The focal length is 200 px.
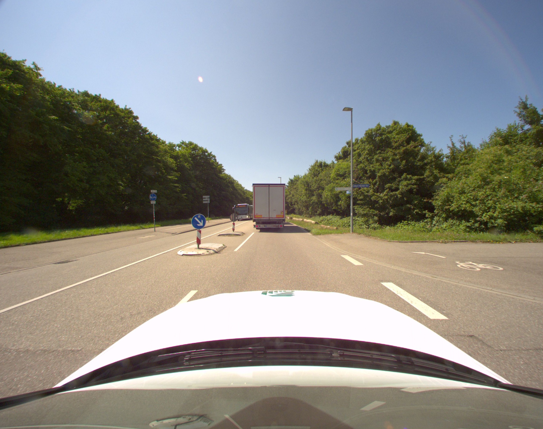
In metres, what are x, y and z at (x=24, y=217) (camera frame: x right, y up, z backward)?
(-21.38, -0.33, -17.30)

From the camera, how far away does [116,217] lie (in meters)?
28.3

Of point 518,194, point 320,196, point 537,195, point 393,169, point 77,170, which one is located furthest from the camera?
point 320,196

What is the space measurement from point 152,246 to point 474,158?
20.0 metres

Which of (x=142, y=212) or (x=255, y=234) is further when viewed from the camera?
(x=142, y=212)

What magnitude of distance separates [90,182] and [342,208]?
2643 centimetres

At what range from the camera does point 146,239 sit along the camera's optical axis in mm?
12887

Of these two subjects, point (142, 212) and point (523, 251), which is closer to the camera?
point (523, 251)

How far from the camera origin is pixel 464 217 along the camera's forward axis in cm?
1163

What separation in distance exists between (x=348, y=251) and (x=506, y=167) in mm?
9932

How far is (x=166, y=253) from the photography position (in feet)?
25.8

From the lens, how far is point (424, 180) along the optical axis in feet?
51.0

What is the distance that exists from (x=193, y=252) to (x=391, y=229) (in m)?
12.5

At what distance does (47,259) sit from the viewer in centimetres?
757

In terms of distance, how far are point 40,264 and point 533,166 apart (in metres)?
24.6

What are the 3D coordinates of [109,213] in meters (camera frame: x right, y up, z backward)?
(-22.98, 0.02, -28.22)

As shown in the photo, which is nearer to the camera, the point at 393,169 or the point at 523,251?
the point at 523,251

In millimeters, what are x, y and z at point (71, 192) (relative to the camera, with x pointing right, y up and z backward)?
(-20506, 2066, -20485)

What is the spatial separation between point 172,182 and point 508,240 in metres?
44.4

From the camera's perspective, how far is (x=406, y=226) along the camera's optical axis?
13335 mm

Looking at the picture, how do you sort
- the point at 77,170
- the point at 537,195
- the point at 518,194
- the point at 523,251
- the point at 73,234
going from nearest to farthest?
the point at 523,251, the point at 537,195, the point at 518,194, the point at 73,234, the point at 77,170

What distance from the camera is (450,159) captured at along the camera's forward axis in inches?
543

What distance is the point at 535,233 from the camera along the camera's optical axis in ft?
28.1
